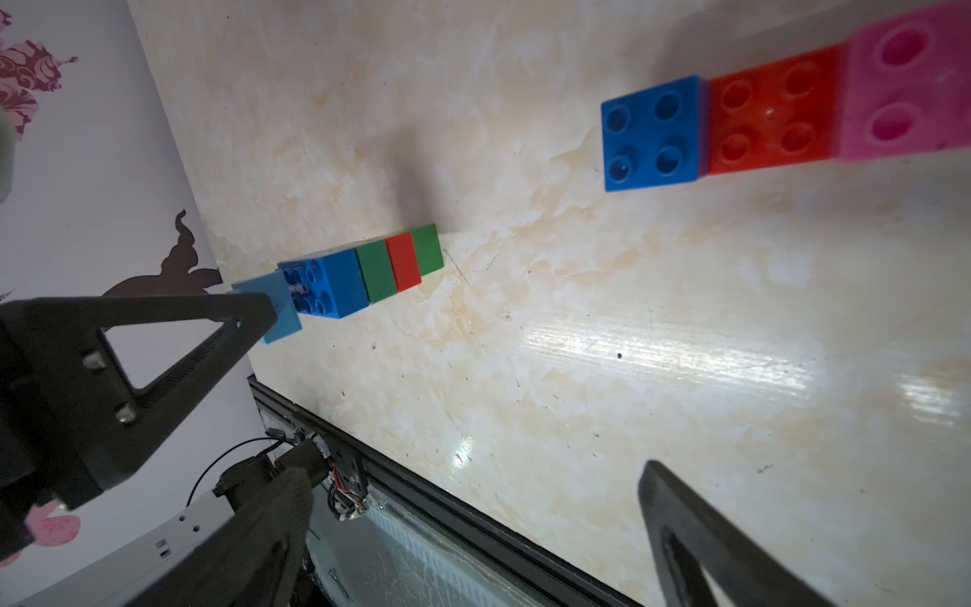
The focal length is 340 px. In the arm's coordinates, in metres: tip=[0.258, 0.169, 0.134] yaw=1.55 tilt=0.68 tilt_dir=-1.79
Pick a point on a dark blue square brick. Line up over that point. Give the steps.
Dark blue square brick: pixel (652, 134)
Where the gripper would land: (620, 327)
Error right in the picture ≈ 0.012 m
Error up in the picture ≈ 0.089 m
Picture right, in the arm's axes = (cos(yaw), sin(yaw)) = (cos(1.55), sin(1.55)) = (0.021, 1.000)
Picture up, in the arm's axes = (-sin(yaw), cos(yaw)) = (-1.000, 0.021)
Move = error right * picture right + error up * picture up = 0.012 * (0.021, 1.000) + 0.089 * (-1.000, 0.021) = (-0.089, 0.014) m
New position = tip + move = (0.258, 0.169) + (-0.089, 0.014) = (0.169, 0.183) m
Distance to move = sqrt((-0.089)^2 + 0.014^2) = 0.090 m
Lined up before the move (within 0.02 m)? 0.090 >= 0.02, so no
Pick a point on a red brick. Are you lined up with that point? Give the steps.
Red brick: pixel (769, 124)
Where the gripper would land: (620, 327)
Error right in the picture ≈ 0.044 m
Error up in the picture ≈ 0.093 m
Picture right, in the arm's axes = (cos(yaw), sin(yaw)) = (cos(1.55), sin(1.55)) = (0.021, 1.000)
Picture up, in the arm's axes = (-sin(yaw), cos(yaw)) = (-1.000, 0.021)
Move = error right * picture right + error up * picture up = 0.044 * (0.021, 1.000) + 0.093 * (-1.000, 0.021) = (-0.092, 0.046) m
New position = tip + move = (0.258, 0.169) + (-0.092, 0.046) = (0.166, 0.215) m
Distance to move = sqrt((-0.092)^2 + 0.046^2) = 0.103 m
Lined up (within 0.02 m)? 0.103 >= 0.02, so no
